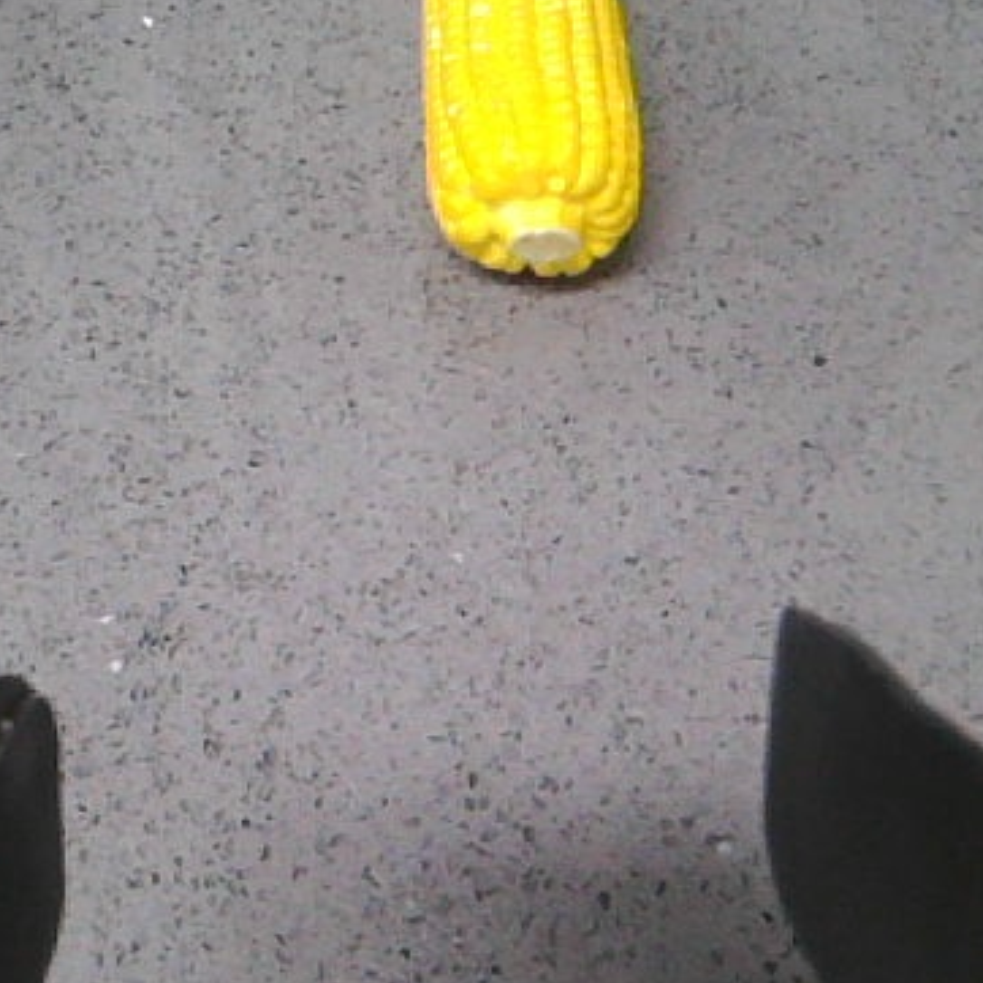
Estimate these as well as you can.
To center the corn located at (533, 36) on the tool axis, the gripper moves 3 cm right and 4 cm up.
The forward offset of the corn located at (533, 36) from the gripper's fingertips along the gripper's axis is 23 cm.
